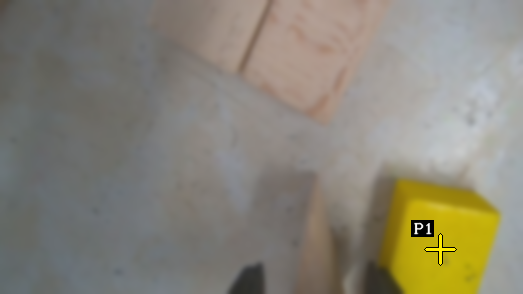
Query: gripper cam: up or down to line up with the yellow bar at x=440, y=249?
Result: up
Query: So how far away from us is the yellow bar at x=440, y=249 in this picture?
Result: 8.4 cm
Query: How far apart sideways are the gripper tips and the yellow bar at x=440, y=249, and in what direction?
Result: right: 4.1 cm
